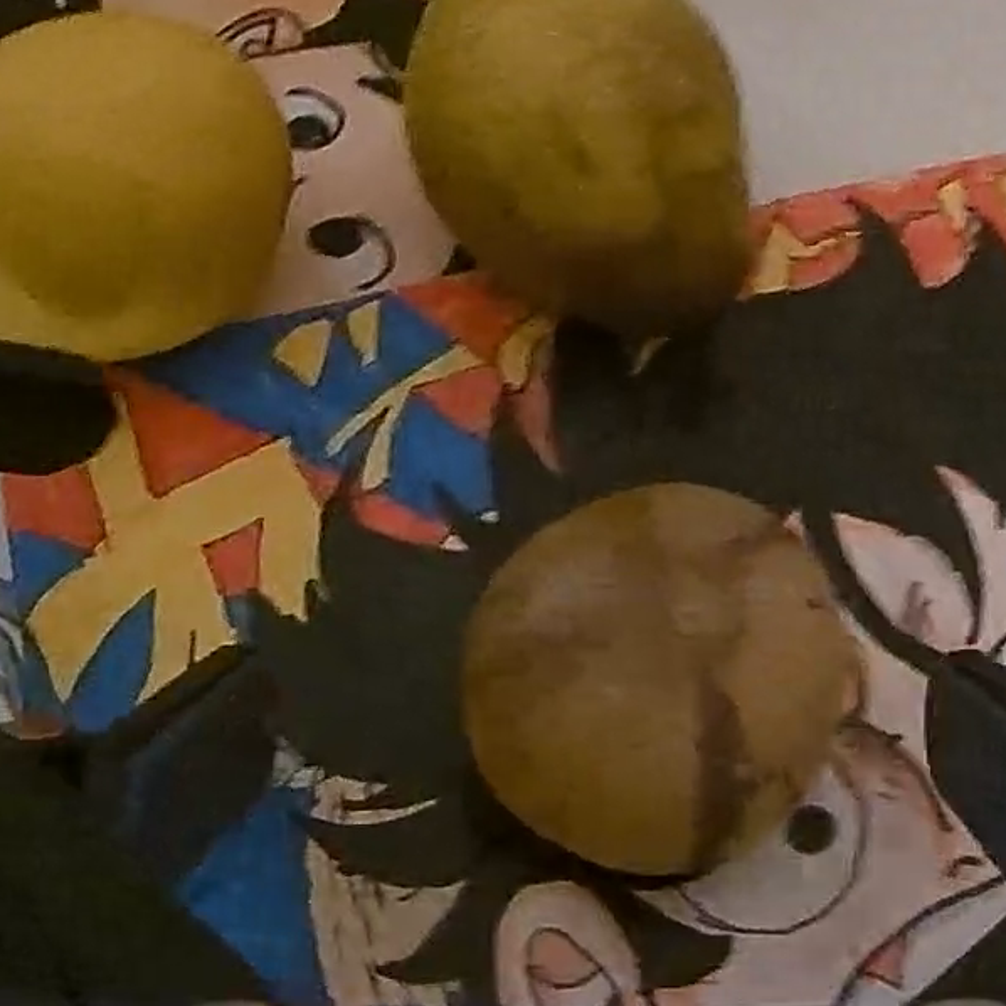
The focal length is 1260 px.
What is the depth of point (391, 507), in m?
0.190
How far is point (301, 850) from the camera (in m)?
0.157
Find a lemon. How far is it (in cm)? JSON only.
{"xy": [101, 187], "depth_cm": 16.6}
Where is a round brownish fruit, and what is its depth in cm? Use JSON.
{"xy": [648, 675], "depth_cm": 13.7}
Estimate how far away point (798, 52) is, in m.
0.263
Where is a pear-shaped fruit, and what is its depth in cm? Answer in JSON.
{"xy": [581, 120], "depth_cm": 18.0}
